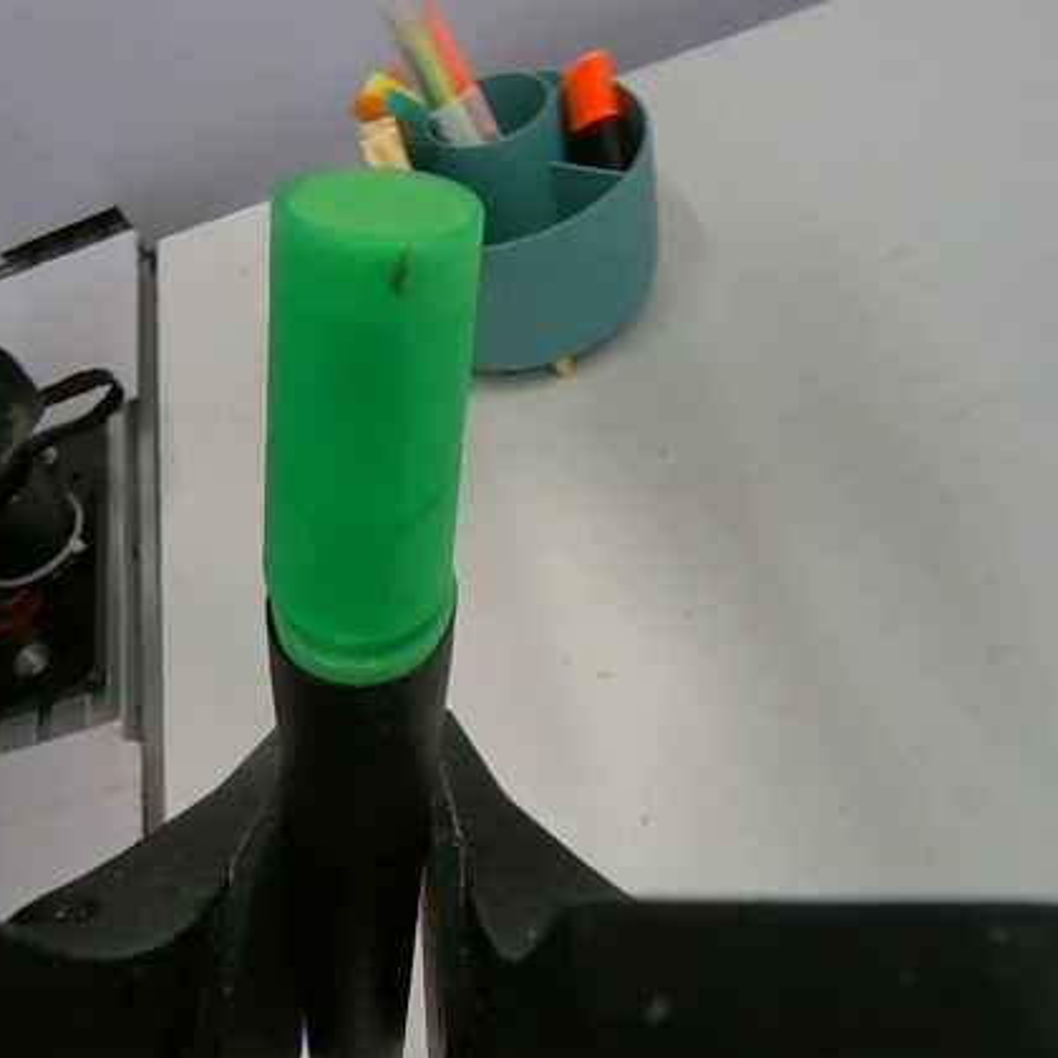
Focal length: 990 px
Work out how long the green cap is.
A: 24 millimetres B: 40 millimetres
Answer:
B
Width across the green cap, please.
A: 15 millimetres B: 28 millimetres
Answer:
A
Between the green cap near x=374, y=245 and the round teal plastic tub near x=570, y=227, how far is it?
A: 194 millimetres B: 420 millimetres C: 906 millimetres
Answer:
B
